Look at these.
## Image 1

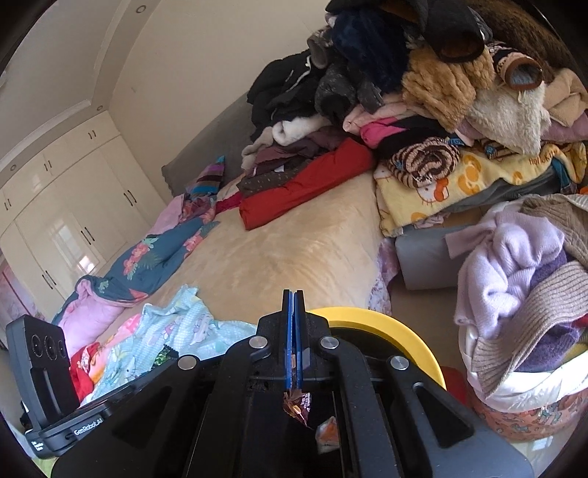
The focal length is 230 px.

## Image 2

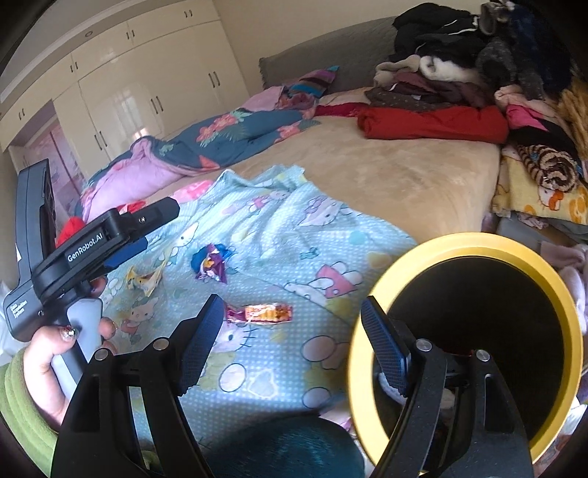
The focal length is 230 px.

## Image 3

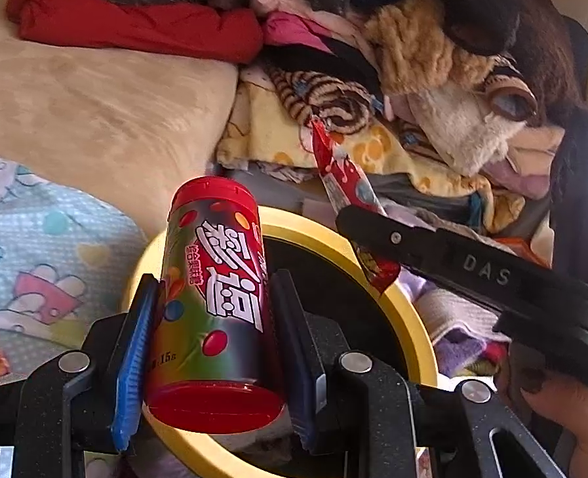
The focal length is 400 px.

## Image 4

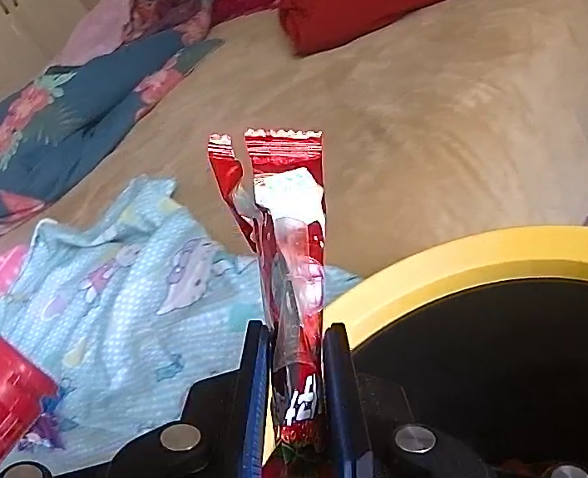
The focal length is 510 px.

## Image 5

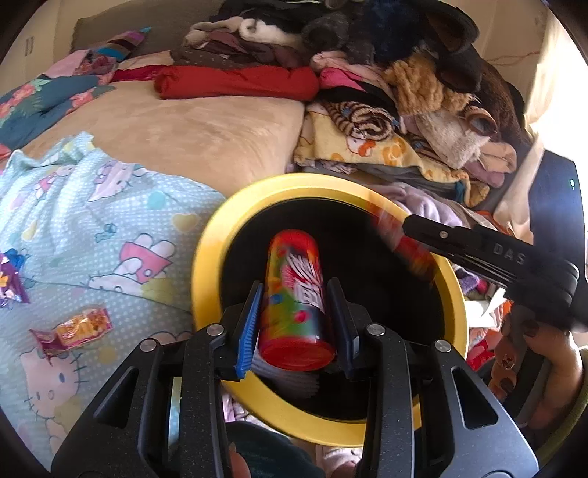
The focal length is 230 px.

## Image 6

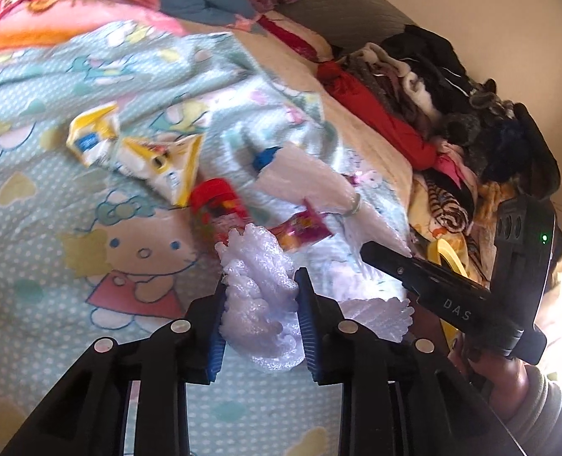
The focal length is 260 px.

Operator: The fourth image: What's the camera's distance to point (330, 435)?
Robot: It's roughly 9.8 centimeters from the lens.
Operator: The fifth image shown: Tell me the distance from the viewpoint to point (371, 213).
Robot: Close to 27.6 centimeters.
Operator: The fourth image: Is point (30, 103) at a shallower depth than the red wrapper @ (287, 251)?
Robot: No.
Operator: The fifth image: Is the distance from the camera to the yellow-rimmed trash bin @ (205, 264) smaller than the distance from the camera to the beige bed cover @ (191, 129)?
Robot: Yes.
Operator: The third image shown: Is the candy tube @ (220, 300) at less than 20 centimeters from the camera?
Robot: Yes.
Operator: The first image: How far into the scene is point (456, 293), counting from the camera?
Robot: It's roughly 56.1 centimeters from the lens.
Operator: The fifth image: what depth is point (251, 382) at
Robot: Approximately 10.6 centimeters.
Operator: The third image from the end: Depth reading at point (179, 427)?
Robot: 8.2 centimeters.
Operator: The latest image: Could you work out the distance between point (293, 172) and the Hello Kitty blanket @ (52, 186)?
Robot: About 17.4 centimeters apart.
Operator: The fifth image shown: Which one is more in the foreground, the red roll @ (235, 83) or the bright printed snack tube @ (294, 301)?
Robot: I'd say the bright printed snack tube.
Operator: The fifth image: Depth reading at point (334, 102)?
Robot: Point (334, 102) sits about 64.5 centimeters away.
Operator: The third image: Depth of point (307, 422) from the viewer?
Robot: It's about 7.4 centimeters away.
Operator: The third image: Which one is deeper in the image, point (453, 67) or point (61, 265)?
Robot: point (453, 67)
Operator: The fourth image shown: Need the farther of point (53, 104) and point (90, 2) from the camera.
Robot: Farther: point (90, 2)
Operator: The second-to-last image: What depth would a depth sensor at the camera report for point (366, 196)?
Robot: Somewhere near 27.1 centimeters.
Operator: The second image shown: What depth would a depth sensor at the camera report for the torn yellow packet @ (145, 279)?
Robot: It's 35.3 centimeters away.
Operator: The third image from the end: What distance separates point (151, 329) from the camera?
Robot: Roughly 41.0 centimeters from the viewpoint.
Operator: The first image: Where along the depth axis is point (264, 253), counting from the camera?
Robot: Estimated at 59.2 centimeters.
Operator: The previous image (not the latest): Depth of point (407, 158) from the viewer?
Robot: Maybe 66.0 centimeters.
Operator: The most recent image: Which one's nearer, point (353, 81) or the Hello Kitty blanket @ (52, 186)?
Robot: It looks like the Hello Kitty blanket @ (52, 186) is nearer.
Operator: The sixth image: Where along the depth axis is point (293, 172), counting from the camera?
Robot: It's about 18.1 centimeters away.
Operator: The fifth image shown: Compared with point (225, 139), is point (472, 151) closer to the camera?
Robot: No.
